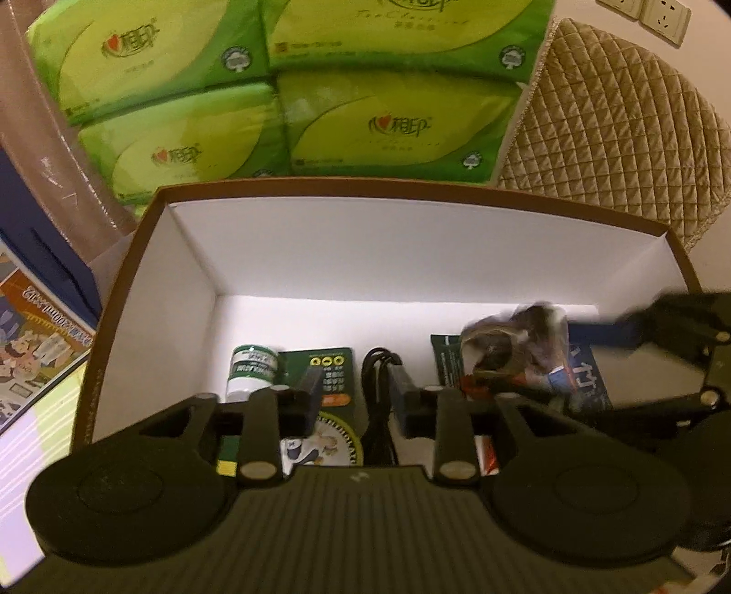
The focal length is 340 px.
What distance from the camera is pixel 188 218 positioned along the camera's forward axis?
0.186 m

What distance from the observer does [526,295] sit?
0.256 metres

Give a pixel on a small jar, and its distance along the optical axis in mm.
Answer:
(254,368), 201 mm

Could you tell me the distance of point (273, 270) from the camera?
0.768ft

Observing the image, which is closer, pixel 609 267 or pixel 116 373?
pixel 116 373

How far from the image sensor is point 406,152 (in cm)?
19.3

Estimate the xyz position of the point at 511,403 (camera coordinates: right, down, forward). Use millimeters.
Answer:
(44, 32, 87)

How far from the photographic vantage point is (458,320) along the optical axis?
260mm

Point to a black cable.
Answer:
[378,402]

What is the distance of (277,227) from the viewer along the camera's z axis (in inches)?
7.71

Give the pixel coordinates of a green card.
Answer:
[331,366]

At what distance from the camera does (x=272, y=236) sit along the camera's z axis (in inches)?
8.01

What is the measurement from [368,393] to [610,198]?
1.920ft

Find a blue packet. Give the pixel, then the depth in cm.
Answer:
(586, 375), 20.3 cm

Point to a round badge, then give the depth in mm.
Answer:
(341,441), 193 mm

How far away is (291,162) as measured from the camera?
19.2 cm

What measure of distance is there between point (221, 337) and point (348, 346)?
9.9 centimetres

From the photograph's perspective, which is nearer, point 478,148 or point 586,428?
point 586,428

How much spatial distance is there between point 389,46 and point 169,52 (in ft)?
0.347

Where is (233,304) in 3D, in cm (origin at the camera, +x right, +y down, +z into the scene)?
(-10.1, 1.1, 26.2)

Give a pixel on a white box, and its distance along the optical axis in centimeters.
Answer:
(410, 256), 21.8 centimeters

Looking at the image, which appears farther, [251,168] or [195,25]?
[251,168]

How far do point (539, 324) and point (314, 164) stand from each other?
15.7cm
